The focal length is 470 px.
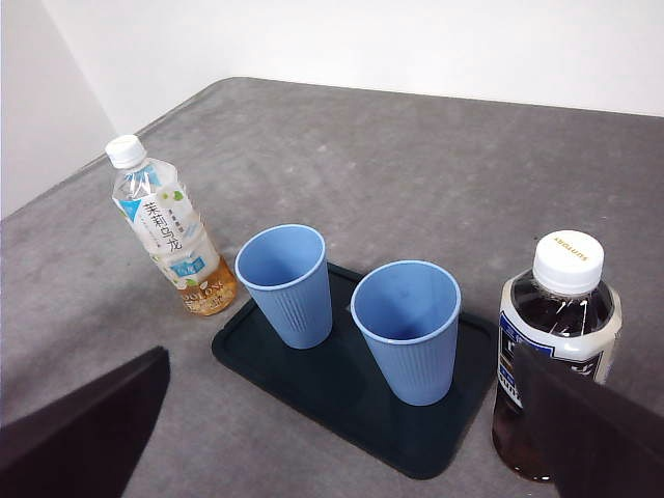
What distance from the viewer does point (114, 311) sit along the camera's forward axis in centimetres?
56.1

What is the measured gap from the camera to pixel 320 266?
1.338ft

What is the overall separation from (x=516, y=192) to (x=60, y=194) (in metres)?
0.725

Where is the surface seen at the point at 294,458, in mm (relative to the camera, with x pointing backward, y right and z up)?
(-390, -38, -175)

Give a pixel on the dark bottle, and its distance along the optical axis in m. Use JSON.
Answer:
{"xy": [556, 341], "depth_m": 0.238}

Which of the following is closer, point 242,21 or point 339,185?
point 339,185

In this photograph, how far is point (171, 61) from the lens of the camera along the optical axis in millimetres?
1049

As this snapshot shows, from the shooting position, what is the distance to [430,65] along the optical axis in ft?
2.489

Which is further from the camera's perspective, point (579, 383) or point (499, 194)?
point (499, 194)

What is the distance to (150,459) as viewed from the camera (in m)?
0.414

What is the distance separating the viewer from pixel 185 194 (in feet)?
1.458

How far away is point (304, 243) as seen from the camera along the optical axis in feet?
1.455

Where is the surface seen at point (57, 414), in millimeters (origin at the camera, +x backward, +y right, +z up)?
(-86, -52, -31)

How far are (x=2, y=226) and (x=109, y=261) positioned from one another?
27.2 cm

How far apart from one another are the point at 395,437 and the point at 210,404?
0.585 ft

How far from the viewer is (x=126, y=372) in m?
0.103

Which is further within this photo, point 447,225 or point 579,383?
point 447,225

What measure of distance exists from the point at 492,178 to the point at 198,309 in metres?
0.398
